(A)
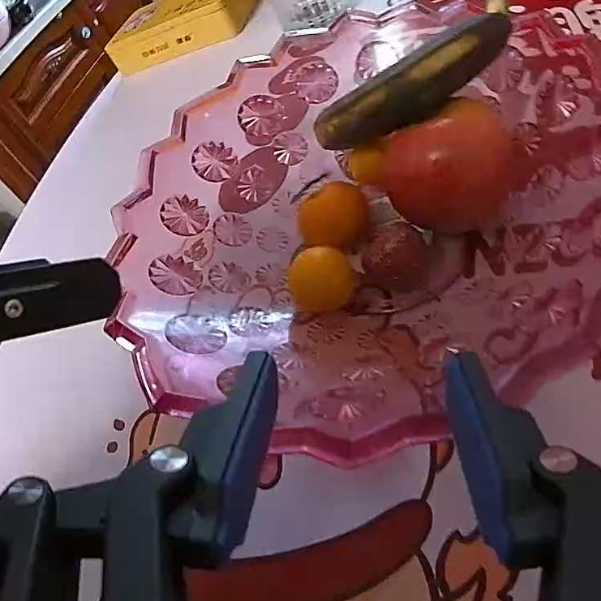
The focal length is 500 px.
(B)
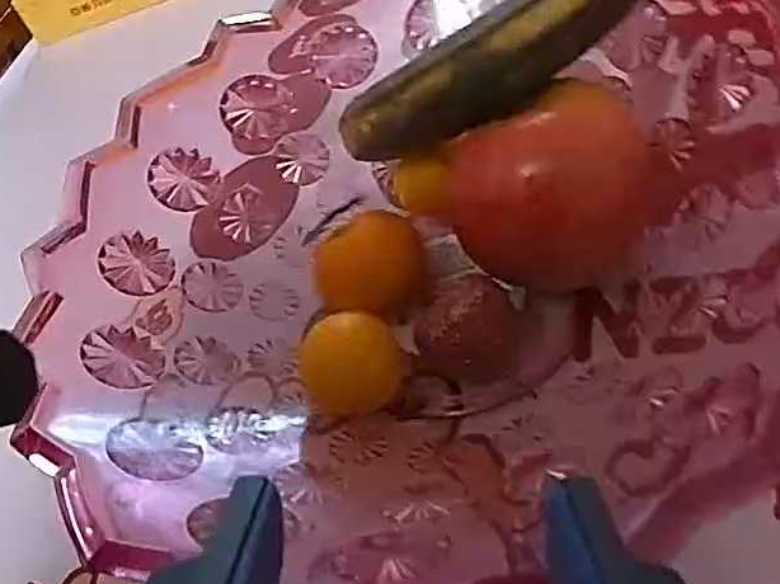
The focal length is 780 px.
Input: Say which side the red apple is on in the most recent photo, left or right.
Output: right
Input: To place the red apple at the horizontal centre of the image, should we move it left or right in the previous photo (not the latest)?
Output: left
